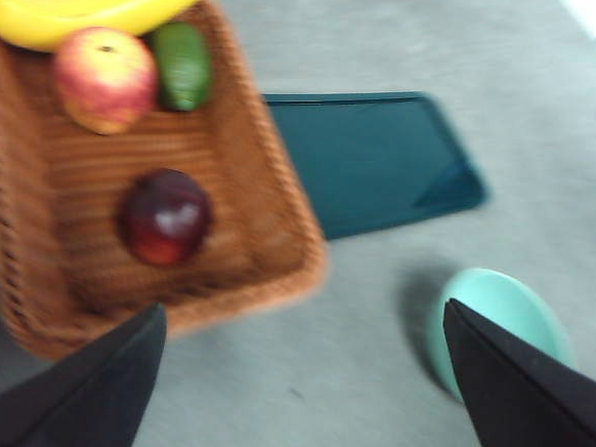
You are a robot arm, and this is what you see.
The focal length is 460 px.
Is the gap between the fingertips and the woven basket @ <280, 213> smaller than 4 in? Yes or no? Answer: no
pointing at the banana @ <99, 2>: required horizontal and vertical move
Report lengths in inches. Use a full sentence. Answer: Lining the jaws up with the banana @ <99, 2> requires a translation of 6.2 in left and 3.5 in up.
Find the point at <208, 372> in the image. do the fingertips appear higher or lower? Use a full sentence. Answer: In the image, the fingertips appear higher than the point at <208, 372>.
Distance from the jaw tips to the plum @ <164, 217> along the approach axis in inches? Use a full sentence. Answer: In the pointing direction, the distance still to close between the jaws and the plum @ <164, 217> is 6.5 in.
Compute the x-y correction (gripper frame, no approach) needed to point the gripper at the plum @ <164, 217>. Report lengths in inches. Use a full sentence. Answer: To center the plum @ <164, 217> on the tool axis, the gripper moves 3.5 in left and 1.6 in down.
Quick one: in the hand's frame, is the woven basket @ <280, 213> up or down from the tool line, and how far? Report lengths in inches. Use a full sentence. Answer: The up/down move of the end effector in its own frame that lines it up with the woven basket @ <280, 213> is 2.4 in down.
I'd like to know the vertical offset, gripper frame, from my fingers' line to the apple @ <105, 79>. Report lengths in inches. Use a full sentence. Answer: Seen from the wrist camera, the apple @ <105, 79> sits off the gripper axis vertically, at 1.5 in up.
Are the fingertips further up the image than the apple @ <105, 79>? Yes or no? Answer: No.
